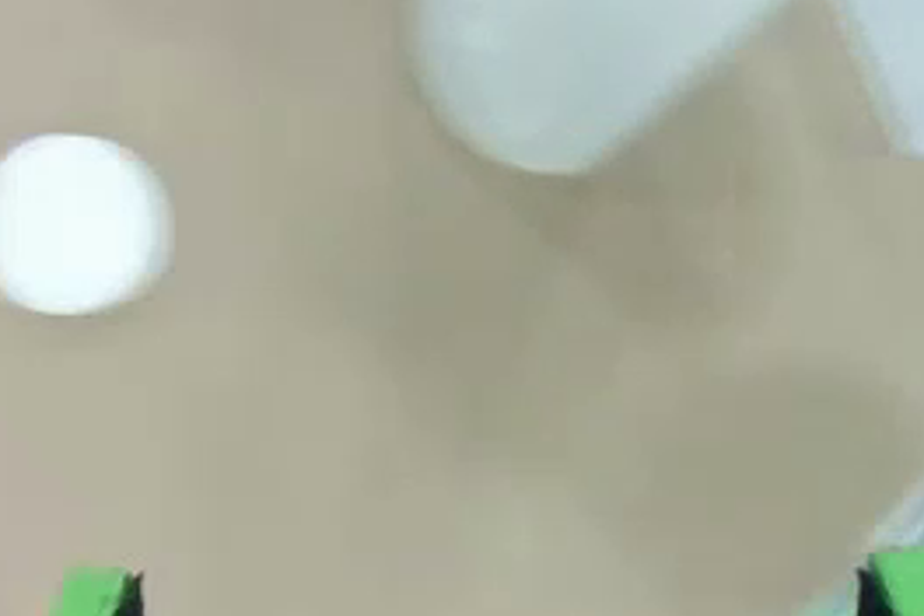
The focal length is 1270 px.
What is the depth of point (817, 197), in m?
0.596
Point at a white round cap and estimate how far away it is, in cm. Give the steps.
Pixel: (71, 215)
Edges: (70, 134), (70, 313)
Size in the image = 313 − 134 = 179 px
Actual size ≈ 5.4 cm
Depth = focal length × actual size / size in the image = 1270 × 5.4 / 179 = 38.3 cm
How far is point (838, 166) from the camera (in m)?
0.611
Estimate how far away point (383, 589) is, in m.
0.410
